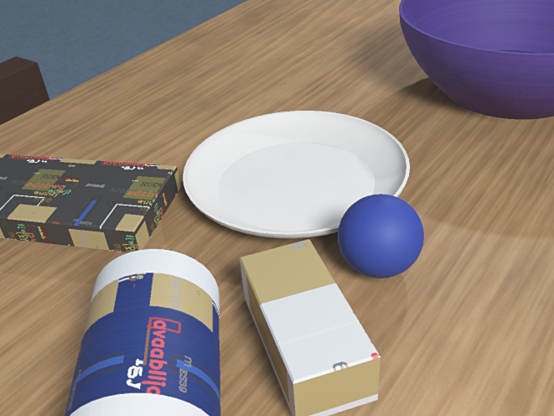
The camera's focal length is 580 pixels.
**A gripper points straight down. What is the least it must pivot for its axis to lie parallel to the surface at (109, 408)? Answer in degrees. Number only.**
81

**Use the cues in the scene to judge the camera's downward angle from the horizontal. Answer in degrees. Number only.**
37

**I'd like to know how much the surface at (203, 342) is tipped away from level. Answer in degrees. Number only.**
58

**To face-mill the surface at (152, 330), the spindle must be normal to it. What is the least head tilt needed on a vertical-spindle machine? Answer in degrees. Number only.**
14

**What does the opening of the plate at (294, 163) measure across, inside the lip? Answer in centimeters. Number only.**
13.7

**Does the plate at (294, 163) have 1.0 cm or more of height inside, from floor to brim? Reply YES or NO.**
YES

